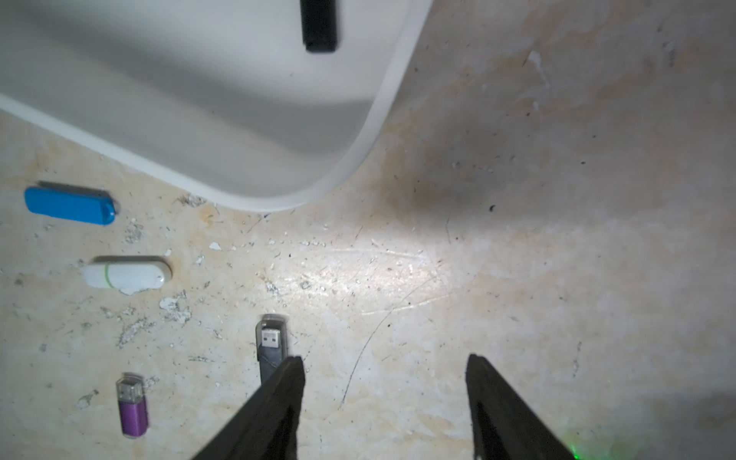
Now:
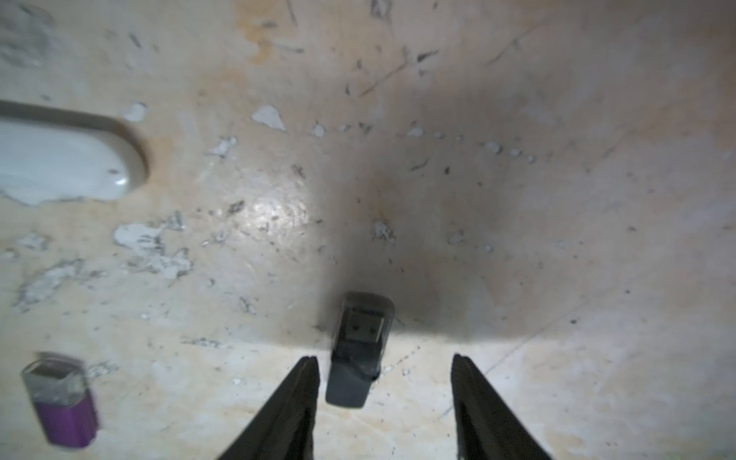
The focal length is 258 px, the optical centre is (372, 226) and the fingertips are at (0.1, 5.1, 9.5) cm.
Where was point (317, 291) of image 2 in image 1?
[248, 322]
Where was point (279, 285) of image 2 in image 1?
[230, 320]
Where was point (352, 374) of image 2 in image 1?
[270, 369]
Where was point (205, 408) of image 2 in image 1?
[203, 406]
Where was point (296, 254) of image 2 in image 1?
[235, 303]
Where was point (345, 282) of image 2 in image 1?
[260, 315]
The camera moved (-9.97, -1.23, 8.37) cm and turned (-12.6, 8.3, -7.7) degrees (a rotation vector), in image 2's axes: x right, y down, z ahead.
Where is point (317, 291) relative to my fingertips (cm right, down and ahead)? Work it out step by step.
Same point in image 1: (248, 322)
Lens distortion: small
With the camera's turn undone = (248, 322) rotated by (12.6, -8.3, 7.7) degrees = (197, 247)
Parallax in x = 197 - 317 = -120 px
Pixels from centre = 197 - 372 = -175 px
Depth = (focal length * move right - pixels from centre * move ahead) / parallax = (258 * (-9.97) - (-175) * 8.37) / (-120) = (-2572.26 - (-1464.75)) / (-120) = -1107.51 / (-120) = 9.2 cm
Right of the camera = (x - centre x) * depth / focal length = (317 - 372) * 9.2 / 258 = -2.0 cm
Down from the camera = (y - centre y) * depth / focal length = (291 - 226) * 9.2 / 258 = 2.3 cm
Offset = (right, down, depth) - fingertips = (-2.0, 2.3, 9.2) - (0.1, 5.1, 9.5) = (-2.1, -2.8, -0.3) cm
Between the fingers? no
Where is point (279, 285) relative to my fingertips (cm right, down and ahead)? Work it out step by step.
Same point in image 1: (230, 320)
Lens distortion: small
With the camera's turn undone = (230, 320) rotated by (12.6, -8.3, 7.7) degrees = (177, 243)
Parallax in x = 177 - 279 = -102 px
Pixels from centre = 177 - 372 = -195 px
Depth = (focal length * move right - pixels from centre * move ahead) / parallax = (258 * (-9.97) - (-195) * 8.37) / (-102) = (-2572.26 - (-1632.15)) / (-102) = -940.11 / (-102) = 9.2 cm
Right of the camera ≈ -3.3 cm
Down from the camera ≈ 1.9 cm
Offset = (right, down, depth) - fingertips = (-3.3, 1.9, 9.2) - (0.1, 5.1, 9.5) = (-3.4, -3.2, -0.3) cm
Between the fingers? no
